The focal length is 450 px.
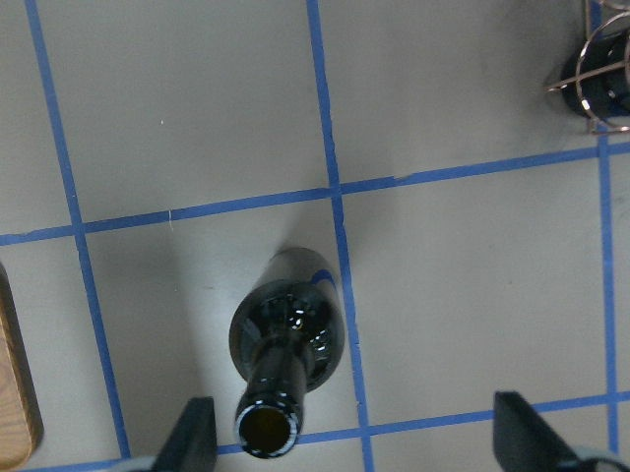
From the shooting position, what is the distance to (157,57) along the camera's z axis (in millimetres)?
401

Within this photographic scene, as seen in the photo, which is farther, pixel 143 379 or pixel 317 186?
pixel 143 379

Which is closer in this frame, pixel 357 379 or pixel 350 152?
pixel 350 152

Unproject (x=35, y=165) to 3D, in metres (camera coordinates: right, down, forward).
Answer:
(-0.261, -0.062, 0.415)

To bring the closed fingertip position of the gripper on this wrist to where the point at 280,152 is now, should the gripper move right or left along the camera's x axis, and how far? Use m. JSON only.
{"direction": "left", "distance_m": 0.048}

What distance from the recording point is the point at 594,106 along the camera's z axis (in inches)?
13.72

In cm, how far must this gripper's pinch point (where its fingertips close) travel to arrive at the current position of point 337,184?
27.7

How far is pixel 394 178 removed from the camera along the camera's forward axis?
41.5 cm

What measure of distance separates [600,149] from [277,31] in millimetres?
309

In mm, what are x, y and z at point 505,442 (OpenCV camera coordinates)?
(56, 64, 137)

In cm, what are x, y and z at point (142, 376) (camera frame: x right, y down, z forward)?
(-17.4, 14.0, 44.4)

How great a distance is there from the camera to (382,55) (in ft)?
1.310

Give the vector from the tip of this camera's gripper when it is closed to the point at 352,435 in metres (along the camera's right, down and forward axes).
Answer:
(0.021, 0.141, 0.291)

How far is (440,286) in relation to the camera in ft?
1.408

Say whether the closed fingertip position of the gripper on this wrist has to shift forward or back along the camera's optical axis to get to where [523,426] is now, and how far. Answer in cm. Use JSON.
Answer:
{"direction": "back", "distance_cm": 3.6}

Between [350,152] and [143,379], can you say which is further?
[143,379]

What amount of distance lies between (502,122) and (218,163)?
259 mm

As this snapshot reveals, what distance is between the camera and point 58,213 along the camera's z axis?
42.1 cm

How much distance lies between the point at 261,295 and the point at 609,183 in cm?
34.1

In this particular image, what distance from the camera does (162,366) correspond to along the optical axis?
0.442 m

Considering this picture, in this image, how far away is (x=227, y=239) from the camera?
1.390ft

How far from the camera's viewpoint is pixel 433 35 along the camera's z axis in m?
0.397

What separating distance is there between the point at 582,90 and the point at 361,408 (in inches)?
13.38

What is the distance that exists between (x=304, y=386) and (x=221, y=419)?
275 millimetres

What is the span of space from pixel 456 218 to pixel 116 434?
0.394 metres
